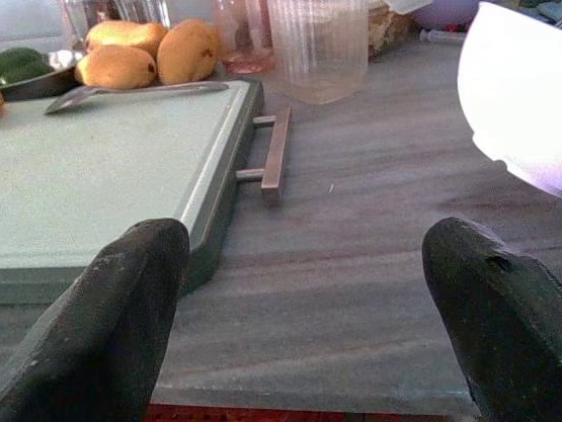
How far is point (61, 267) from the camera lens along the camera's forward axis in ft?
0.65

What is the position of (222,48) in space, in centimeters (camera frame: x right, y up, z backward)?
(-7.1, 19.7, -50.0)

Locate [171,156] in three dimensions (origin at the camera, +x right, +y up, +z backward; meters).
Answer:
(-0.076, 0.038, -0.287)

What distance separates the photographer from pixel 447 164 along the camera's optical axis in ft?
0.89

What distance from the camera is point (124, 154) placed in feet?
0.99

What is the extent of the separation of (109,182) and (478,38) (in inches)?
9.02

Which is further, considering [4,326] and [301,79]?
[301,79]

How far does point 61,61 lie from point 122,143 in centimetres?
32.2

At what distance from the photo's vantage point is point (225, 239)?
234 mm

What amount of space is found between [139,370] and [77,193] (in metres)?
0.22

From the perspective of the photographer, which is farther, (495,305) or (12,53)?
(12,53)

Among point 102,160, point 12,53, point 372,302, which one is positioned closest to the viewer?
point 372,302

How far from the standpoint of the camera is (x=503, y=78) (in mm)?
193

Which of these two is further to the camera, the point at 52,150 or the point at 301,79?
the point at 301,79

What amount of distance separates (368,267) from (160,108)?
25.8 centimetres

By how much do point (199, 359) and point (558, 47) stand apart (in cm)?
19.6

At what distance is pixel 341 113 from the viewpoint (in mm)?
361

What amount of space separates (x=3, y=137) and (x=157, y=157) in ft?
0.59

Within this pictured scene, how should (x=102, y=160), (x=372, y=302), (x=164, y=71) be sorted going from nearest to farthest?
(x=372, y=302) < (x=102, y=160) < (x=164, y=71)

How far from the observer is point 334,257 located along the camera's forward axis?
0.691ft

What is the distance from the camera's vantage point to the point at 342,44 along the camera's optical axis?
1.202ft

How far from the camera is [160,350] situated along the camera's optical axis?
0.08m

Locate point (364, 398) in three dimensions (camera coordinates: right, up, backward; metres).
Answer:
(0.031, -0.070, -0.151)
